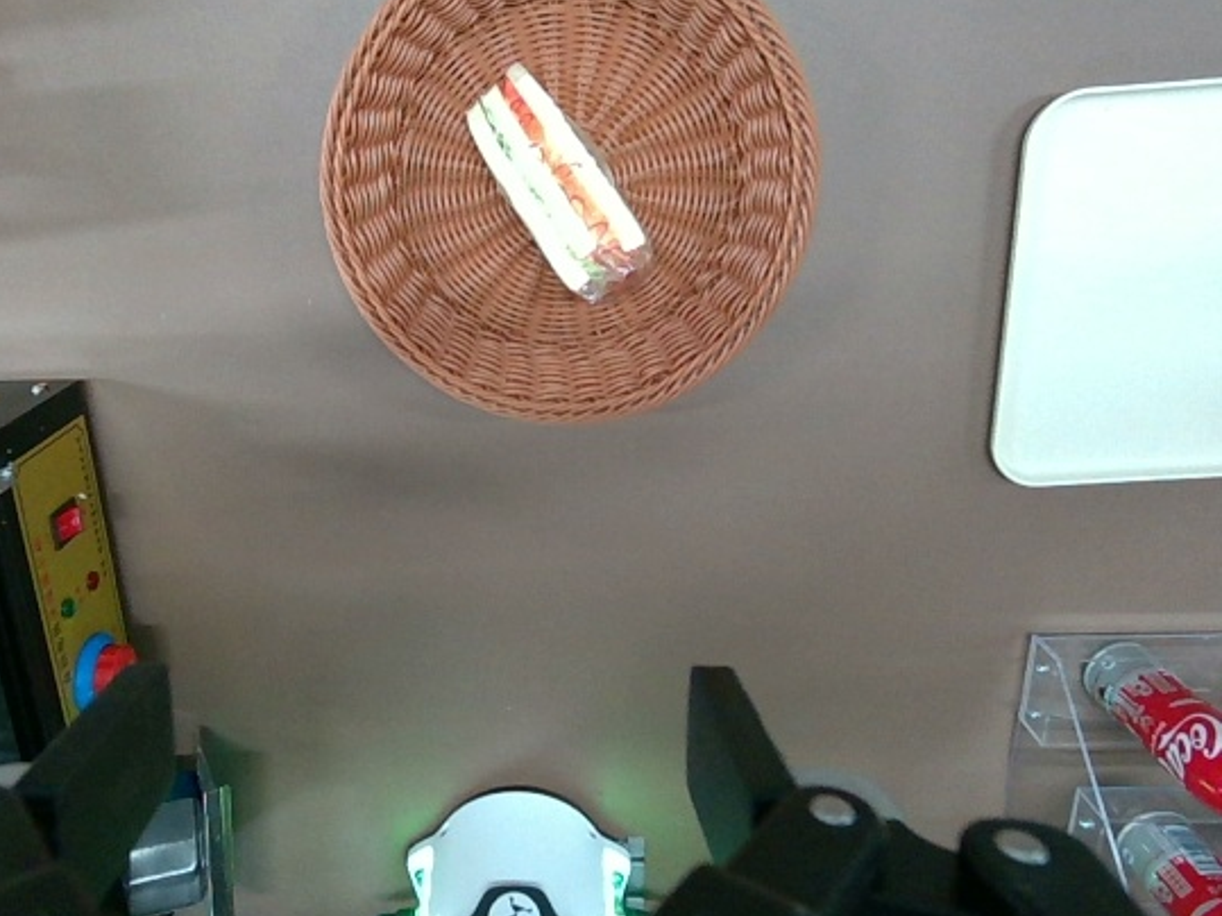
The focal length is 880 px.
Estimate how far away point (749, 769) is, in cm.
11.4
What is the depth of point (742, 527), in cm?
64.5
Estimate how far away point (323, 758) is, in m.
0.73
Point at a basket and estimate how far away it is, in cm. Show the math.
Position in the image: (645, 35)
Opposite edges: (323, 167), (817, 167)
Span in pixels = 817 - 323 = 494 px
Actual span ~ 29.0 cm
Distance from the camera = focal length * actual span / span in pixels = 880 * 29.0 / 494 = 51.7 cm
